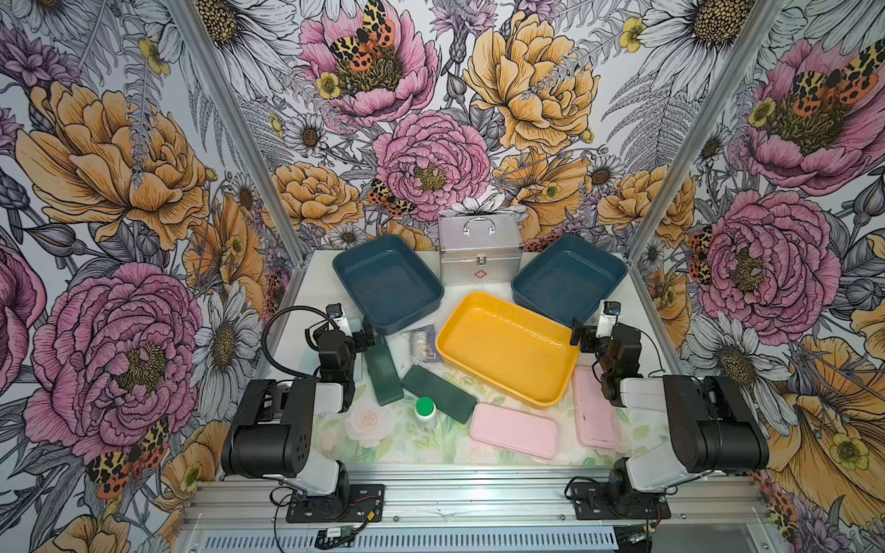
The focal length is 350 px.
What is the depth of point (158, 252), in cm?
67.2
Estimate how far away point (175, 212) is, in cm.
71.4
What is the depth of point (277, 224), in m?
1.122
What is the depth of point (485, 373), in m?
0.908
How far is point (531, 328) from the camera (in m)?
1.032
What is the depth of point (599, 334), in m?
0.845
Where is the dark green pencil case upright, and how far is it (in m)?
(387, 387), 0.914 m
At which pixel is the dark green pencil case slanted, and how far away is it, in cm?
(455, 403), 88.2 cm
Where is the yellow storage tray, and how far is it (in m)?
(480, 333), 1.027 m
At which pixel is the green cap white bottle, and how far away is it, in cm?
(425, 408), 79.2 cm
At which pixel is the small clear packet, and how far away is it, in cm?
(424, 348), 96.5 cm
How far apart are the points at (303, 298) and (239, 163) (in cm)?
42.3
